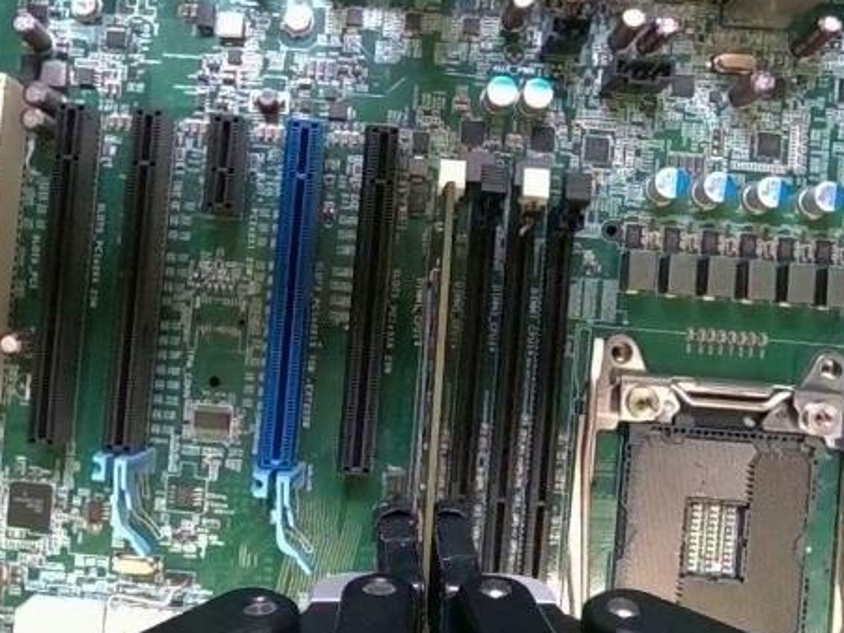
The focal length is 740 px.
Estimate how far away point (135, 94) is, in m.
0.201
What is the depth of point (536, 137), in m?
0.198
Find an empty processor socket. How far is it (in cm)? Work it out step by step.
Position in the image: (714, 514)
Edges: (625, 527), (798, 542)
Size in pixels = √((798 - 625)² + (542 - 527)²) = 174 px
Actual size ≈ 4.6 cm
Depth = focal length × actual size / size in pixels = 740 × 4.6 / 174 = 19.6 cm
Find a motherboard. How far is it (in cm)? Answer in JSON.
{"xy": [215, 333], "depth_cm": 19.9}
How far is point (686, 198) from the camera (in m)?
0.197
